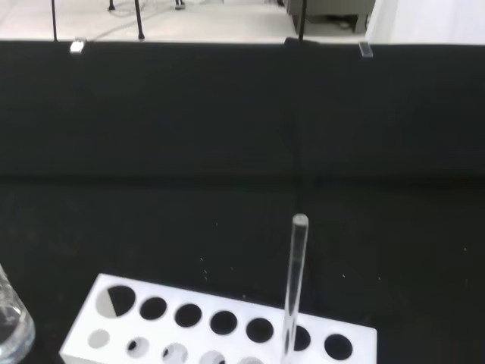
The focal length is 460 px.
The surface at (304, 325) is 8.8 centimetres above the tabletop.
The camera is 42.0 centimetres above the tabletop.
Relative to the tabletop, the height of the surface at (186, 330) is 8.7 centimetres.
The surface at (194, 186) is 0.0 centimetres above the tabletop.
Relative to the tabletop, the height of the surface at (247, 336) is 8.8 centimetres.
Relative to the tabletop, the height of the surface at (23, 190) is 0.0 centimetres.
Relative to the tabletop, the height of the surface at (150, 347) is 8.8 centimetres.
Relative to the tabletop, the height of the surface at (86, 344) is 8.5 centimetres.
